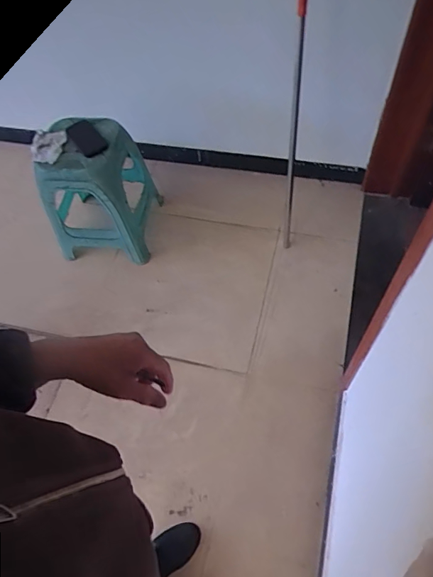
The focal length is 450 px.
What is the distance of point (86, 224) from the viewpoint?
5.925 ft

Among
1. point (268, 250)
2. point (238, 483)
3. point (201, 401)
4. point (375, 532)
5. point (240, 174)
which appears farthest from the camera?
point (240, 174)

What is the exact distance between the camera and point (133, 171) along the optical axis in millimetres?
1741

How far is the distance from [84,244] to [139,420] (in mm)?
681

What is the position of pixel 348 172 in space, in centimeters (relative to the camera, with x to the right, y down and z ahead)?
(50.1, -44.0, 169.2)

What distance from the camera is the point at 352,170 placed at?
1689 mm

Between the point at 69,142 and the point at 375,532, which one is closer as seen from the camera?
the point at 375,532

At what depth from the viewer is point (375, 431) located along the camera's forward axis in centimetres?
121.1

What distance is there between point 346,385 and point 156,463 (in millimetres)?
607

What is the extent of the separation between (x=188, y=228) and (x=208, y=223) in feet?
0.265

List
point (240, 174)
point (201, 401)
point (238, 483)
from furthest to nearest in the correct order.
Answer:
point (240, 174) → point (201, 401) → point (238, 483)

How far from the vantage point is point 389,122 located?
1459 mm

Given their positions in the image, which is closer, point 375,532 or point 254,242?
point 375,532

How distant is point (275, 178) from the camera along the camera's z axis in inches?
71.46

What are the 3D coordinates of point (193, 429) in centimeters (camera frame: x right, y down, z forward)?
(-7.2, 44.0, 139.6)

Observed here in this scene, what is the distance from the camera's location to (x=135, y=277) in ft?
5.269

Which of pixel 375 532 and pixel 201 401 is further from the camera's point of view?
pixel 201 401

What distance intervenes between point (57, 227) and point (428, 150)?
1.325m

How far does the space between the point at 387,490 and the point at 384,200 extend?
1.041 m

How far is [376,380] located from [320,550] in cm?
46.6

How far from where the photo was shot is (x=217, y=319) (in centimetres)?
151.4

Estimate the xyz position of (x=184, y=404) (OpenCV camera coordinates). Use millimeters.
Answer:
(-103, 371, 1430)

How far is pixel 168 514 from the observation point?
1245 mm
